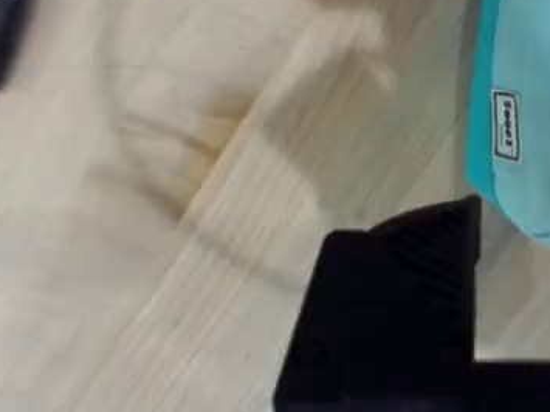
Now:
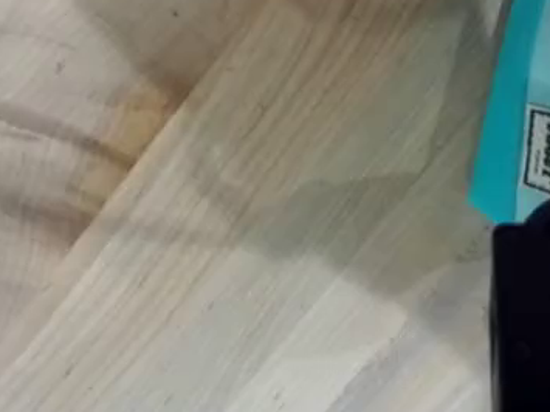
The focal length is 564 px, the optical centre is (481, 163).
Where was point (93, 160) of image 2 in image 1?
[193, 153]
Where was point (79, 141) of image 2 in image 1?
[185, 140]
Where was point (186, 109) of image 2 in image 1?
[253, 114]
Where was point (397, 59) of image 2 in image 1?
[399, 69]
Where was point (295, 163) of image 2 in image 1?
[330, 153]
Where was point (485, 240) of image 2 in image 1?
[495, 221]
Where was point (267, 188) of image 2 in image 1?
[311, 173]
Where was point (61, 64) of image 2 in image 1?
[174, 86]
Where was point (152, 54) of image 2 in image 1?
[229, 77]
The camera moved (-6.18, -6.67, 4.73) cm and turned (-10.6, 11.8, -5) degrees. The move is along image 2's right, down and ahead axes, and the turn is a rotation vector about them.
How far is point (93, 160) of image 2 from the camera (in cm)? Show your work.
In image 1: (193, 153)
Lens distortion: small
Corrected for the turn = (193, 153) rotated by (10.6, -11.8, 5) degrees = (23, 2)
Disparity in y = 2 - 160 = -158 px
Pixels from centre = 2 - 163 = -161 px
Depth = (focal length * move down - pixels from centre * move ahead) / disparity = (564 * (-6.67) - (-161) * 4.73) / (-158) = (-3761.88 - (-761.53)) / (-158) = -3000.35 / (-158) = 19.0 cm
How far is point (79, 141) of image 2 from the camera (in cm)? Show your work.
In image 1: (185, 140)
Lens distortion: small
Corrected for the turn = (185, 140) rotated by (10.6, -11.8, 5) degrees = (12, -15)
Disparity in y = -15 - 141 = -156 px
Pixels from centre = -15 - 163 = -178 px
Depth = (focal length * move down - pixels from centre * move ahead) / disparity = (564 * (-6.67) - (-178) * 4.73) / (-156) = (-3761.88 - (-841.94)) / (-156) = -2919.94 / (-156) = 18.7 cm
